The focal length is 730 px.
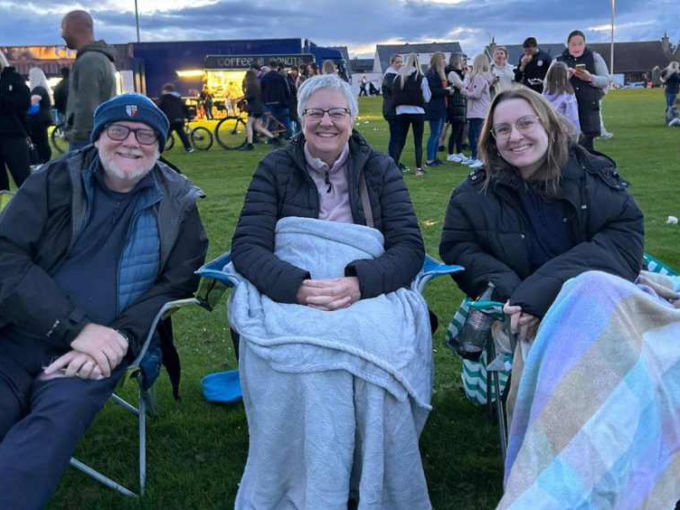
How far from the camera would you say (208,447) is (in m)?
3.23

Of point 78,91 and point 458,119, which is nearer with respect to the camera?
point 78,91

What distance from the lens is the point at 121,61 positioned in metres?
40.2

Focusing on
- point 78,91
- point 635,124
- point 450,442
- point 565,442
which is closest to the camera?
point 565,442

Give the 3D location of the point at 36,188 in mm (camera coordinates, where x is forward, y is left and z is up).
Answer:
(2741, 1148, 251)

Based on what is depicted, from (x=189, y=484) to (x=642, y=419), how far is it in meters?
1.73

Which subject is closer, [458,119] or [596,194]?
[596,194]

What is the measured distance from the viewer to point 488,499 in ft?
9.13

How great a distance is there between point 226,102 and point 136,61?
32.4ft

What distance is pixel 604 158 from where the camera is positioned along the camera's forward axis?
10.1 ft

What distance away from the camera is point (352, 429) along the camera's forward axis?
2.43 m

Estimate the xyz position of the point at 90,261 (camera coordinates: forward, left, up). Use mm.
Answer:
(2805, 964, -26)

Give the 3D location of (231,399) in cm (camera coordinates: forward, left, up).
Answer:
(360, 54, -72)

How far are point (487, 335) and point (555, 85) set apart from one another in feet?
22.9

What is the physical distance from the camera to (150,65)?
3136cm

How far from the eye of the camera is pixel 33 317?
2552 mm

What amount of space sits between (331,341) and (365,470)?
1.46 feet

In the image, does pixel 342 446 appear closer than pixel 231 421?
Yes

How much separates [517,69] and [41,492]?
430 inches

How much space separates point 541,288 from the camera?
8.52ft

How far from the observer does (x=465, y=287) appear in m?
3.00

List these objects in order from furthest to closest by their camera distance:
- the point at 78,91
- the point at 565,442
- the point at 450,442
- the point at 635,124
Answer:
1. the point at 635,124
2. the point at 78,91
3. the point at 450,442
4. the point at 565,442

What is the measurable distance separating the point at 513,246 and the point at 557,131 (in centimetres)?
51
